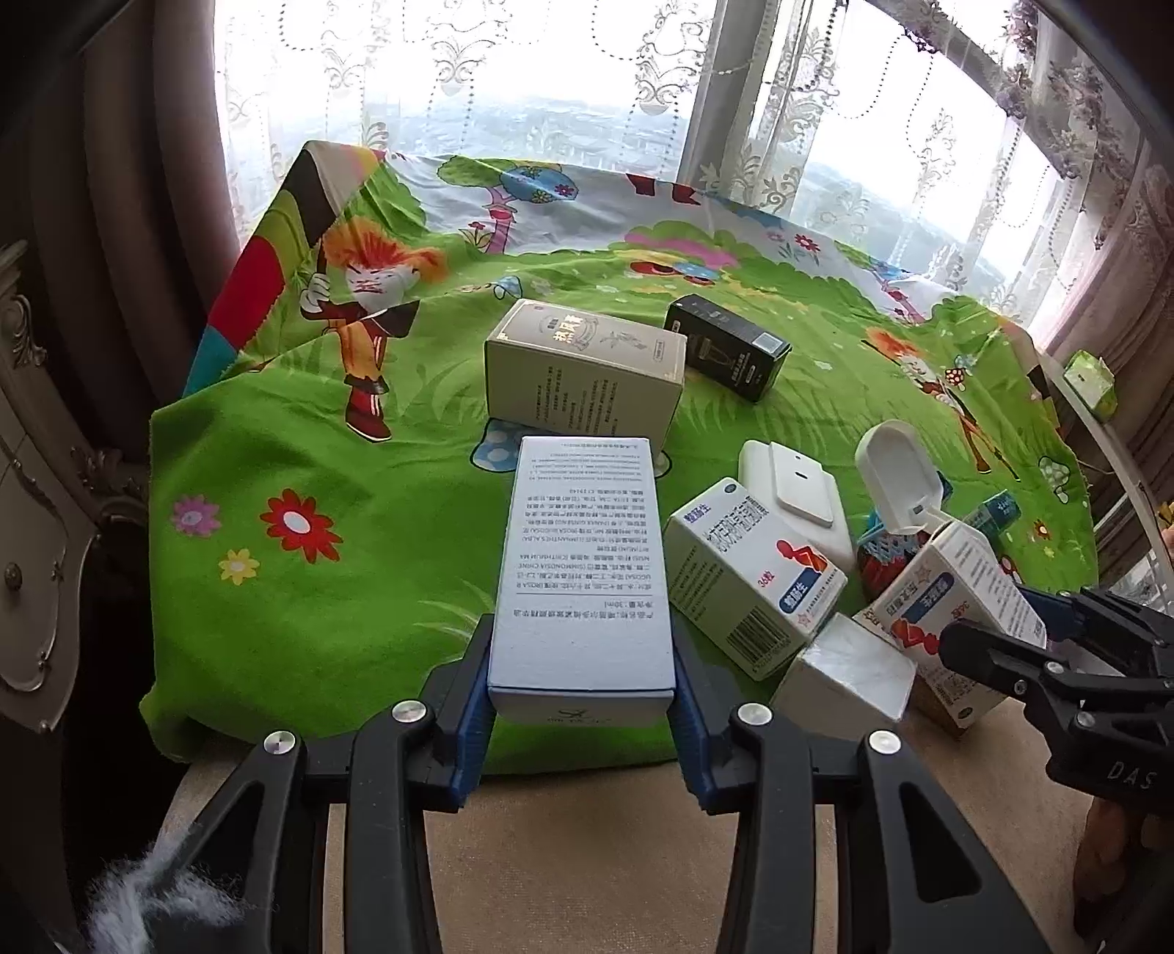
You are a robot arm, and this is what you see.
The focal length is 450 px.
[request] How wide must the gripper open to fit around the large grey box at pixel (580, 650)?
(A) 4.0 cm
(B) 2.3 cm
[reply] A
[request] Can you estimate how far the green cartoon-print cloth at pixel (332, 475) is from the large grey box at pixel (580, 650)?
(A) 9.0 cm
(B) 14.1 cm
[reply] B
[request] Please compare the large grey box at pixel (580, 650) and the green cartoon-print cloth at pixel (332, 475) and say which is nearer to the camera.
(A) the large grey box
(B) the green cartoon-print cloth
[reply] A
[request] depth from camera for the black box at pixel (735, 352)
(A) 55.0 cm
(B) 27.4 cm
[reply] B
